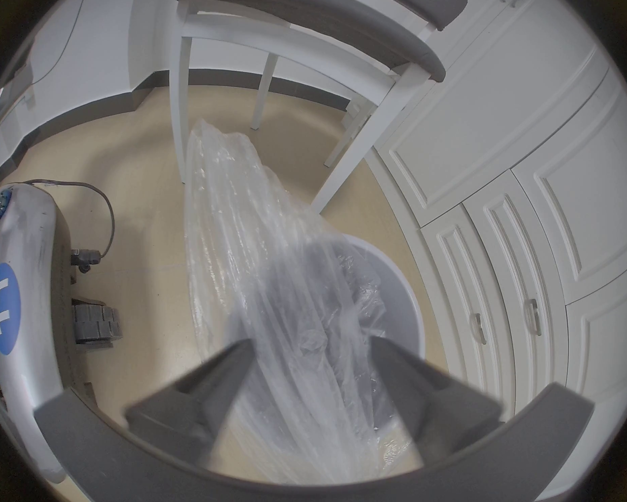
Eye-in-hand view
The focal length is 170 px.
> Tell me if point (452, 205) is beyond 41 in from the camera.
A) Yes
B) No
B
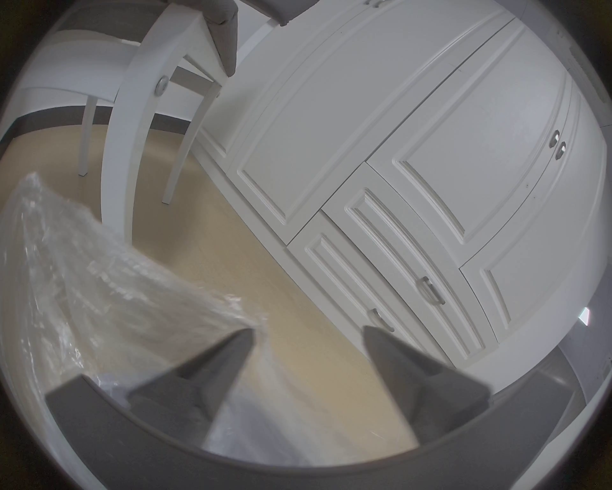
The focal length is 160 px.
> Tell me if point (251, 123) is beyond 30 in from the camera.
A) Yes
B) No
B
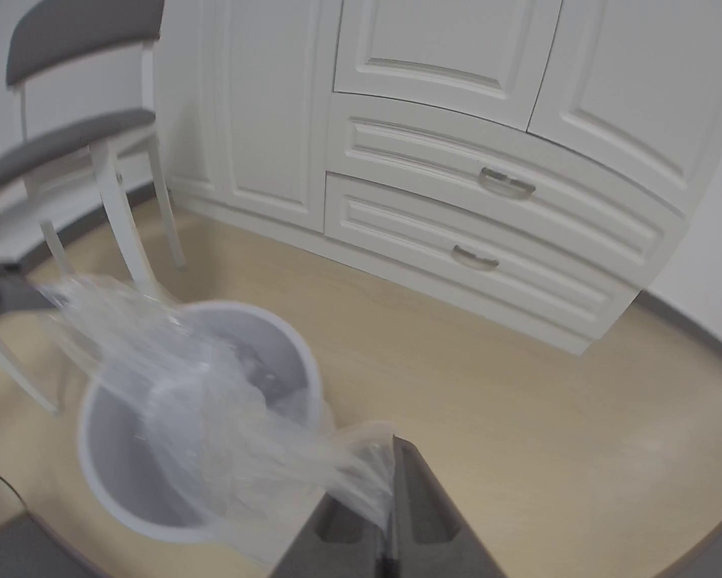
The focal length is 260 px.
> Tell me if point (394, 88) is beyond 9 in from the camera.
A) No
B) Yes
B
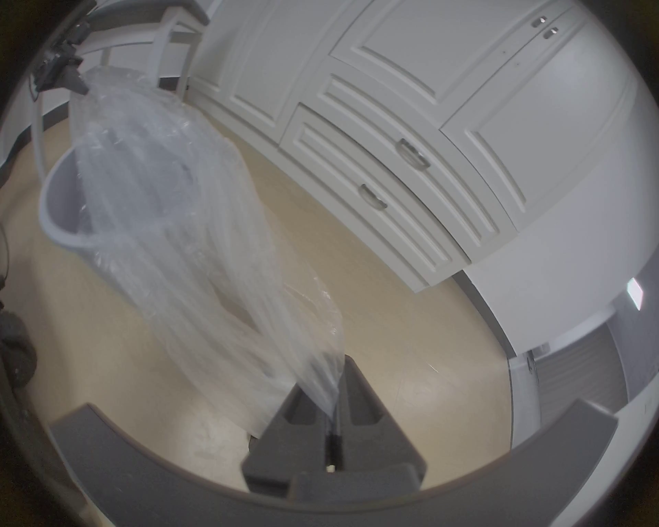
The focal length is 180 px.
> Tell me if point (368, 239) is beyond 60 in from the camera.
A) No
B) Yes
A
